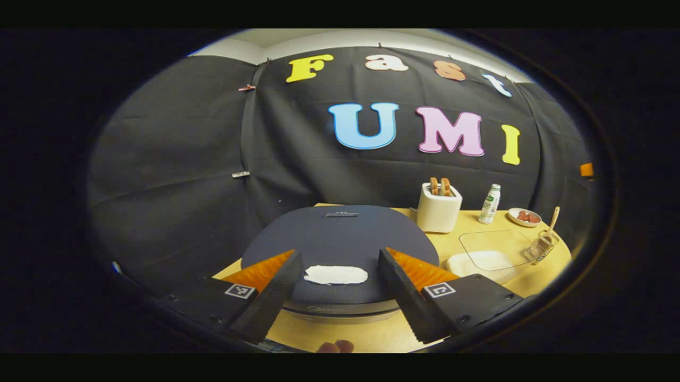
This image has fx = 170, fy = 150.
| which farther the surface at (229, 158) vs the surface at (280, 213) | the surface at (280, 213) |
| the surface at (338, 121) depth beyond the surface at (270, 263) | 654 mm |
| the surface at (274, 216) depth (from camera) | 1104 mm |
| camera range to the surface at (265, 169) | 982 mm |
| the surface at (455, 292) depth | 61 mm |
| point-to-point distance the surface at (280, 213)–the surface at (338, 121) | 748 mm |
